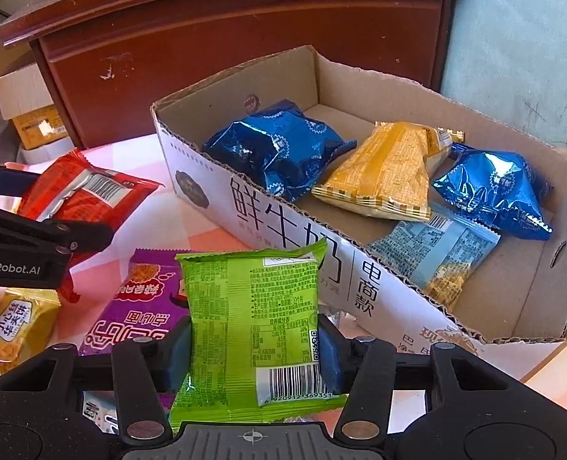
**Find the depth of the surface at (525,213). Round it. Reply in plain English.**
Somewhere near 20 cm.

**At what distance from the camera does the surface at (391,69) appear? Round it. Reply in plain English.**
I'd say 38 cm.

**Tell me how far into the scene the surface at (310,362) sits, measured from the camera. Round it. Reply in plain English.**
It's roughly 12 cm from the lens.

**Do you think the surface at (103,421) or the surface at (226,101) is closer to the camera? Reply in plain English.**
The surface at (103,421) sits closer.

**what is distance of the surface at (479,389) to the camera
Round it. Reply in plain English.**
About 7 cm from the camera.

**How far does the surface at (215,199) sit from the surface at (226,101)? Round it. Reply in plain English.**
About 10 cm, straight-line.

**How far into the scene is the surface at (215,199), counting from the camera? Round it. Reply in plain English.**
It's roughly 24 cm from the lens.

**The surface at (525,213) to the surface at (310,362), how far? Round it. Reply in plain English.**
Approximately 18 cm.

